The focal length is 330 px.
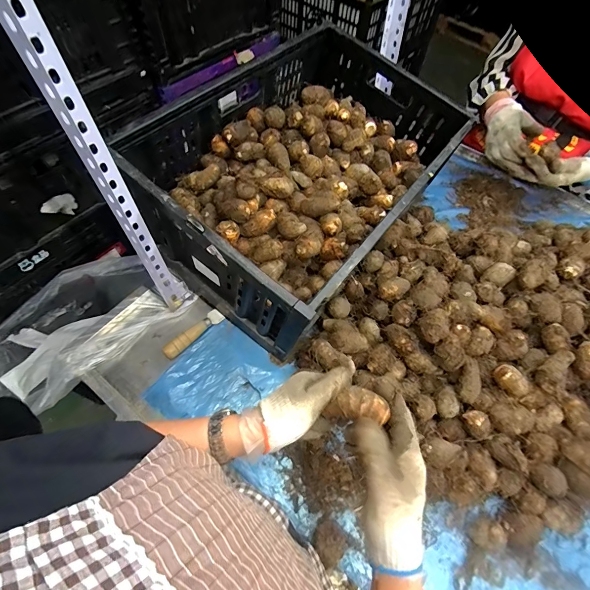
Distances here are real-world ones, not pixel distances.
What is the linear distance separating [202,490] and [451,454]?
1.252ft

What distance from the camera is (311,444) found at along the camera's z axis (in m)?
0.52

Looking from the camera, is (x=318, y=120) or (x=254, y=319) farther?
(x=318, y=120)

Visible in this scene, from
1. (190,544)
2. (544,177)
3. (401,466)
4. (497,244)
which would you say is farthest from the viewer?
(544,177)

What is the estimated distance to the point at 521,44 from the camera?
0.77 m

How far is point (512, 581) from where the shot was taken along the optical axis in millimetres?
465

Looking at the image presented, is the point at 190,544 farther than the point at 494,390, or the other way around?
the point at 494,390

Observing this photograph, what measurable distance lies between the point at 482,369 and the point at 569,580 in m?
0.31

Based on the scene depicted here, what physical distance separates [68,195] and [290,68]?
0.56m

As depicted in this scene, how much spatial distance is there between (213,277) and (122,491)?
1.248ft

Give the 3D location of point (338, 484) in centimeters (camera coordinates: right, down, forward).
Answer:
(6.7, 29.3, 50.7)

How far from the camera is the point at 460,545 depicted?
1.589ft

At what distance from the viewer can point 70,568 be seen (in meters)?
0.17

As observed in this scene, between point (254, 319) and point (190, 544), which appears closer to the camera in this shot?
point (190, 544)

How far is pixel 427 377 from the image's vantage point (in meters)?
0.57

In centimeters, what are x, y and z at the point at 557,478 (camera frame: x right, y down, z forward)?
(38.4, 26.8, 48.0)

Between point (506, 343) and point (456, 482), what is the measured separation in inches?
9.63

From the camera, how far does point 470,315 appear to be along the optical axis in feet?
1.81

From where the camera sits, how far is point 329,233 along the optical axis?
0.56 meters

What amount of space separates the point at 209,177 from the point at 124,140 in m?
0.16

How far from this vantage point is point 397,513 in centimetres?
29.9

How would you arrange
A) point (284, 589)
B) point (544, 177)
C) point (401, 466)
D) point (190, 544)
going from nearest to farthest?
point (190, 544) < point (284, 589) < point (401, 466) < point (544, 177)

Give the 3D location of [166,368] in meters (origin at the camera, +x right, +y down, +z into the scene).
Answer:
(-0.230, 0.133, 0.590)
